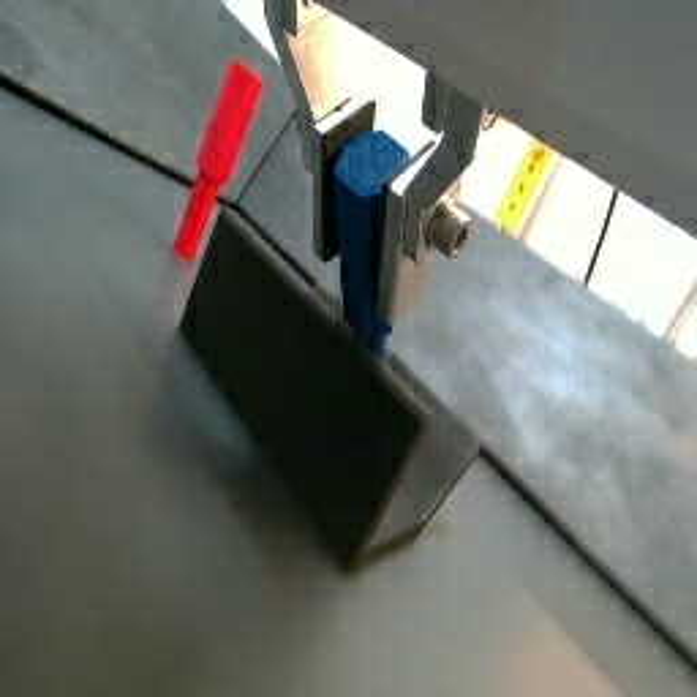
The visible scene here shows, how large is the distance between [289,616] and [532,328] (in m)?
0.357

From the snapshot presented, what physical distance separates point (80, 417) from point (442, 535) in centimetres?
15.5

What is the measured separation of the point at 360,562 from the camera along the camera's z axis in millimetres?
146

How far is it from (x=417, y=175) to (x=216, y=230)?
0.371 ft

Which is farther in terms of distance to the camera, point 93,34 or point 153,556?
point 93,34

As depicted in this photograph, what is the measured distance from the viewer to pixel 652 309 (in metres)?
0.456

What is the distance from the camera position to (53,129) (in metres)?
0.335

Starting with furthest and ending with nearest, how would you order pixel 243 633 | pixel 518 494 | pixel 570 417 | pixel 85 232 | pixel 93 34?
pixel 93 34, pixel 570 417, pixel 518 494, pixel 85 232, pixel 243 633

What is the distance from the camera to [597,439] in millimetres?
341

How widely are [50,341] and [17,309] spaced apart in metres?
0.016

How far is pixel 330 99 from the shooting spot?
0.409 ft

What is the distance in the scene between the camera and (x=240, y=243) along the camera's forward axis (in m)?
0.182

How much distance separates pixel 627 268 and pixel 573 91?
52.0 centimetres

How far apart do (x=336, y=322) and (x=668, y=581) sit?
0.290 metres

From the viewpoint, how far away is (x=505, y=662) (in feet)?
0.503

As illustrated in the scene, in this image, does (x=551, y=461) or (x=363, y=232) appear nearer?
(x=363, y=232)

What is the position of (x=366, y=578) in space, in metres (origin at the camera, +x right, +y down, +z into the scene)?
(0.009, 0.058, 0.144)

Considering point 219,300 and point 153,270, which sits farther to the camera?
point 153,270

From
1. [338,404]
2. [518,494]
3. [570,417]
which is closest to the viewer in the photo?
[338,404]

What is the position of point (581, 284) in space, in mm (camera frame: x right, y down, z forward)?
(243, -51, 427)

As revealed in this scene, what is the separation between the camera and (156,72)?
0.448m

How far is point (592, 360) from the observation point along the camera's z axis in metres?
0.380

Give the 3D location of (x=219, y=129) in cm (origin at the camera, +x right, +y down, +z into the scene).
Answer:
(-7.6, -10.4, 26.5)
